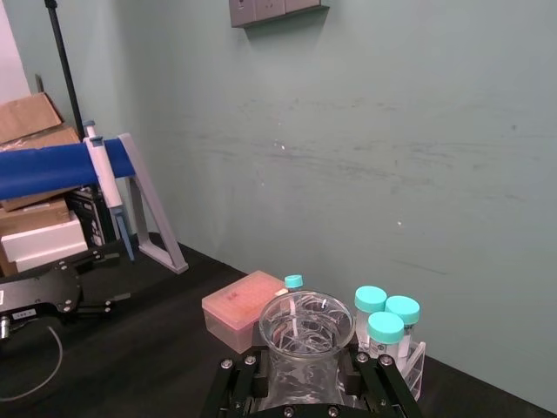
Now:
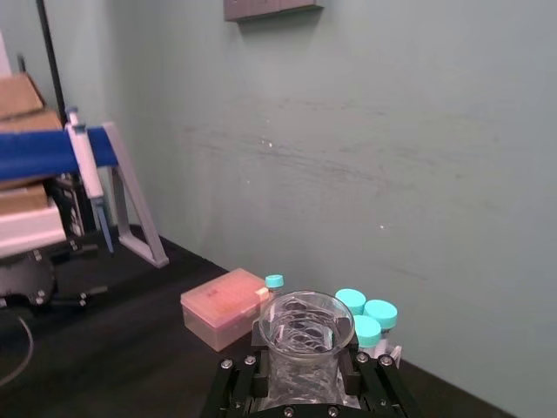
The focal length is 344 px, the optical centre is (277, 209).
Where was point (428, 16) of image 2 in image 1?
out of view
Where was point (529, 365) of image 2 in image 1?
out of view
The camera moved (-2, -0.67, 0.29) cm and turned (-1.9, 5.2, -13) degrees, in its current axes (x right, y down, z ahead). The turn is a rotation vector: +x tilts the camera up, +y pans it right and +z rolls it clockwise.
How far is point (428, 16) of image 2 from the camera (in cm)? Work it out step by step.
Match in image 1: out of view, so can't triangulate
Depth ≈ 60.9 cm
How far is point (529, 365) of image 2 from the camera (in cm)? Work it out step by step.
Match in image 1: out of view, so can't triangulate
Depth ≈ 59.4 cm
